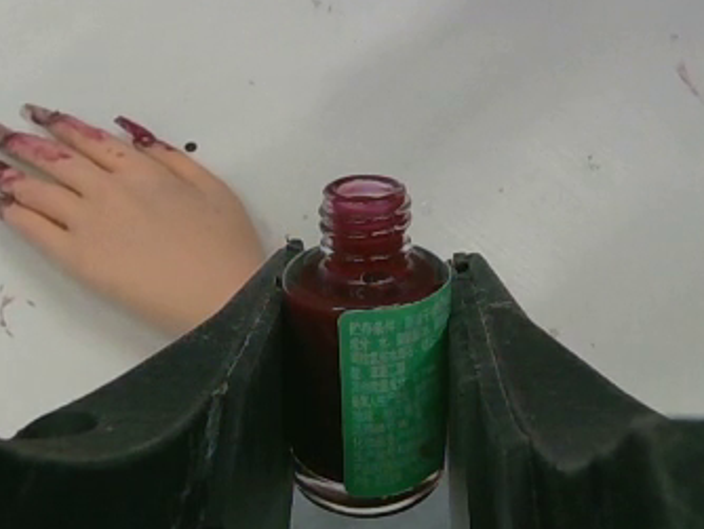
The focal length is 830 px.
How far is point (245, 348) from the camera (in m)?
0.10
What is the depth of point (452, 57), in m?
0.51
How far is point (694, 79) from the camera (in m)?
0.53
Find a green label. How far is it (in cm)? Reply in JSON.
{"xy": [393, 348], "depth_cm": 11.2}
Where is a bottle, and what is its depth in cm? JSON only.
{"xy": [367, 296], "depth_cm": 11.3}
